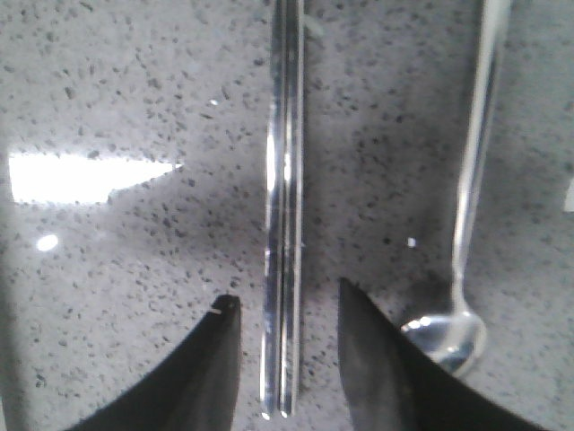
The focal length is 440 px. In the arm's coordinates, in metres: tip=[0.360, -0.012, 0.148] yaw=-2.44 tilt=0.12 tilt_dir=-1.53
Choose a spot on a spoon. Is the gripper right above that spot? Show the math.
Spoon: pixel (451, 338)
Where the gripper would land: (285, 270)
Error right in the image ≈ 0.062 m
Error up in the image ≈ -0.032 m
Image right, in the arm's axes = (cos(yaw), sin(yaw)) = (cos(-2.44), sin(-2.44)) = (-0.764, -0.645)
Image up, in the arm's axes = (-sin(yaw), cos(yaw)) = (0.645, -0.764)
Move = error right × image right + error up × image up = 0.062 × (-0.764, -0.645) + (-0.032) × (0.645, -0.764) = (-0.068, -0.016) m
New position = tip + move = (0.360, -0.012) + (-0.068, -0.016) = (0.292, -0.028) m
Distance to move = √((-0.068)² + (-0.016)²) = 0.070 m
Lined up (within 0.02 m)? 0.070 ≥ 0.02, so no
